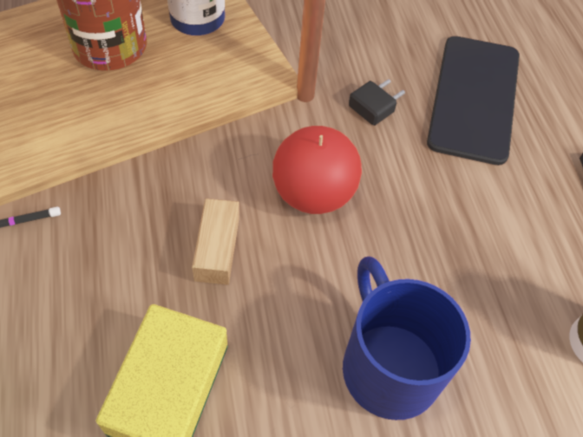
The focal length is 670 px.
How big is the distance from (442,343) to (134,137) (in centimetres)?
32.7

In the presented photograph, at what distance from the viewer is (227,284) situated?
0.55 meters

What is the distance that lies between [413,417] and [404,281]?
108mm

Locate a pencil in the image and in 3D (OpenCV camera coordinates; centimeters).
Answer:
(11, 221), at (-24.1, 0.3, 56.2)

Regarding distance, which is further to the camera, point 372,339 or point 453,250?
point 453,250

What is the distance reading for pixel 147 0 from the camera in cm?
71.1

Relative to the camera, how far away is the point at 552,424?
0.50 meters

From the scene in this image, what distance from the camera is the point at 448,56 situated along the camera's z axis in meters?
0.69

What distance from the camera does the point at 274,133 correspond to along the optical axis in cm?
63.6

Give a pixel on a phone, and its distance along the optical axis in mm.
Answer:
(474, 101), 658 mm

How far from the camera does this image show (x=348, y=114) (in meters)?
0.65

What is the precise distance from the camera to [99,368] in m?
0.50

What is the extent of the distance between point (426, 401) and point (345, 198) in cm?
17.5

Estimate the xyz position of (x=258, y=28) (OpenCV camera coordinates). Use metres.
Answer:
(-0.034, -0.199, 0.695)

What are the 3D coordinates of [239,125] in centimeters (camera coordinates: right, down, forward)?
(-5.0, -9.0, 63.9)

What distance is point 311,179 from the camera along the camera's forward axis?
1.759 feet

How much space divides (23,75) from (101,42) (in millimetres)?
96

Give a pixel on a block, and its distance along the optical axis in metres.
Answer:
[216,242], 0.537 metres

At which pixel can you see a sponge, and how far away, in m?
(164, 377), 0.467 m
